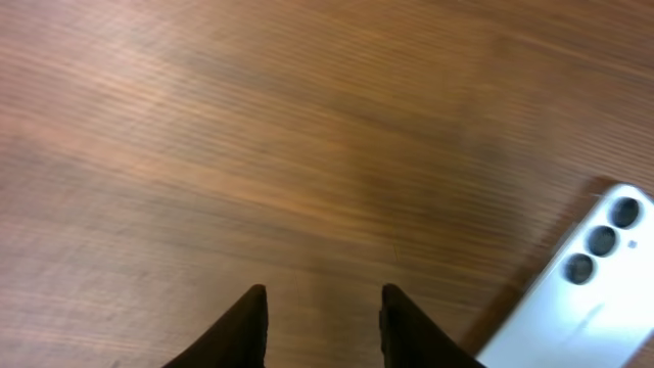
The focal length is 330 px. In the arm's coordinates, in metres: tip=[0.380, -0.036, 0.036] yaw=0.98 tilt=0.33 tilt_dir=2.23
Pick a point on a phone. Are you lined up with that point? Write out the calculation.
Phone: at (579, 322)
Going straight down, the gripper lands at: (313, 246)
Offset right in the picture ≈ 0.133 m
Offset up in the picture ≈ -0.043 m
Picture right, in the arm's axes = (cos(yaw), sin(yaw)) = (cos(0.98), sin(0.98)) = (0.557, 0.830)
Picture up, in the arm's axes = (-sin(yaw), cos(yaw)) = (-0.830, 0.557)
Move = offset right × picture right + offset up × picture up = 0.133 × (0.557, 0.830) + (-0.043) × (-0.830, 0.557) = (0.110, 0.086) m
Goal = tip + move = (0.380, -0.036) + (0.110, 0.086) = (0.490, 0.050) m
Length of the move = √(0.110² + 0.086²) = 0.140 m
Lined up (within 0.02 m)? 0.140 ≥ 0.02, so no
